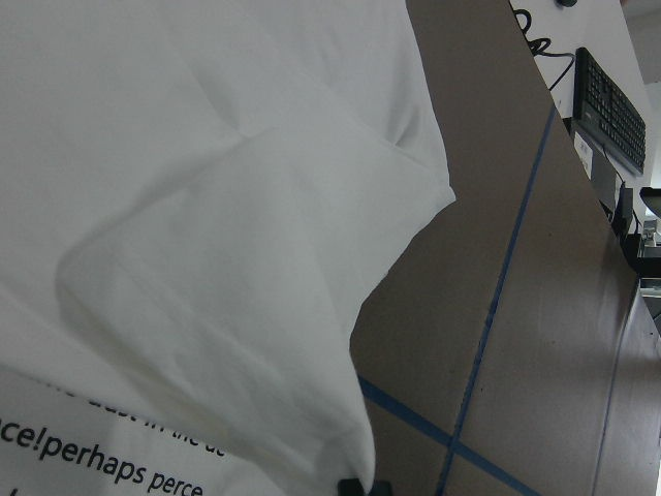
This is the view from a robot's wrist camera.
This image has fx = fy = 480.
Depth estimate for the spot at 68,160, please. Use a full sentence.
Measured from the camera, the spot at 68,160 is 19.3 centimetres away.
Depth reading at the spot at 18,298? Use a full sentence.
The image puts the spot at 18,298 at a depth of 18.0 centimetres.
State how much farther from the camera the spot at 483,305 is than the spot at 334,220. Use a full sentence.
The distance from the camera to the spot at 483,305 exceeds that to the spot at 334,220 by 15.1 centimetres.
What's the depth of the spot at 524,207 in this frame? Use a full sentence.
In this image, the depth of the spot at 524,207 is roughly 50.2 centimetres.
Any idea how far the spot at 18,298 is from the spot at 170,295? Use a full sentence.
The spot at 18,298 and the spot at 170,295 are 5.6 centimetres apart.
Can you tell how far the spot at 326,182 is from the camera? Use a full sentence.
By my estimate, the spot at 326,182 is 29.0 centimetres from the camera.
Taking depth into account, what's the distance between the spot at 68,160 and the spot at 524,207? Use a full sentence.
The direct distance between the spot at 68,160 and the spot at 524,207 works out to 43.6 centimetres.
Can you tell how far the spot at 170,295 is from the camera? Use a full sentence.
By my estimate, the spot at 170,295 is 20.7 centimetres from the camera.
